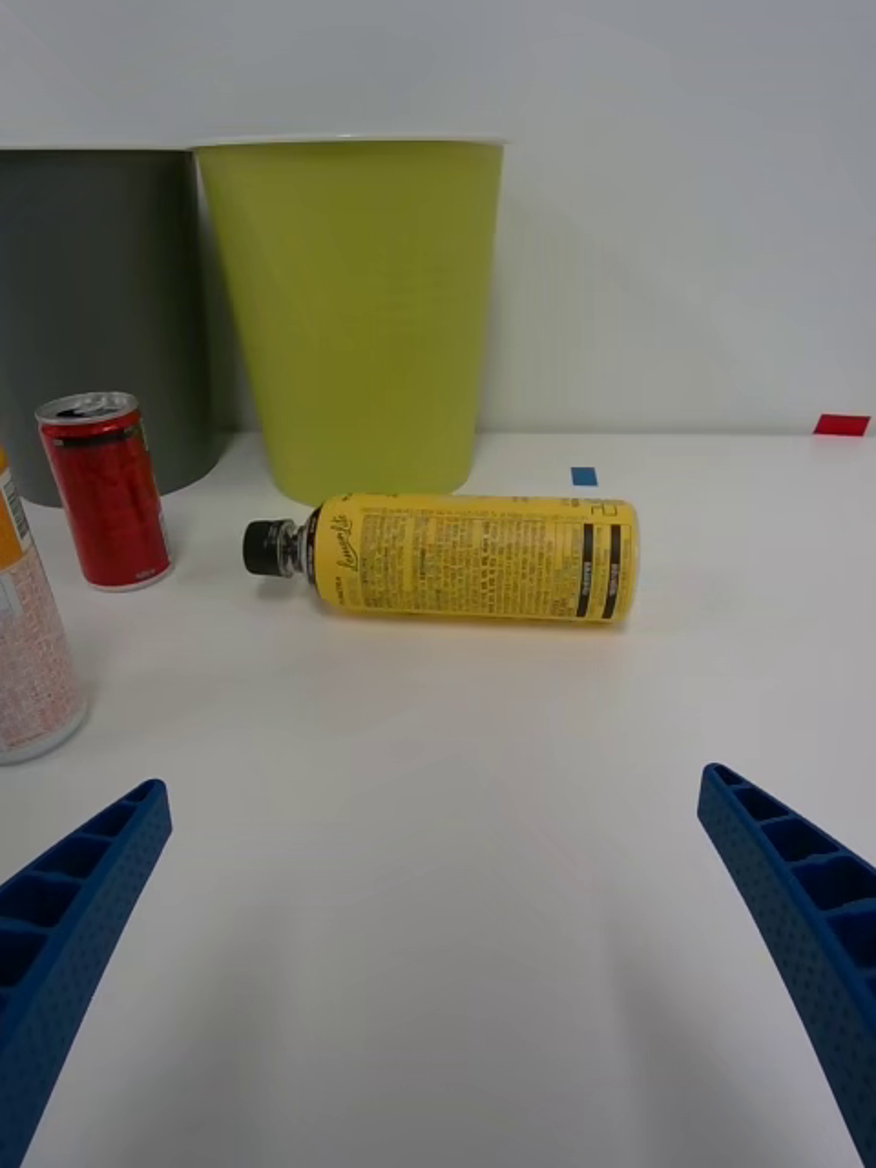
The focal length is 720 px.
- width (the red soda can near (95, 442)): 49 millimeters
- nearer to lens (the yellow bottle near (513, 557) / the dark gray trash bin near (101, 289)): the yellow bottle
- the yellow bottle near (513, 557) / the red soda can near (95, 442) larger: the yellow bottle
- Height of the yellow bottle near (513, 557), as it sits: 65 millimeters
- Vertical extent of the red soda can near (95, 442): 103 millimeters
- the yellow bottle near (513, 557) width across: 61 millimeters
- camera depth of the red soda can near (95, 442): 377 millimeters
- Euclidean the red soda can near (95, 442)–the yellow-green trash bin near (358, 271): 179 millimeters
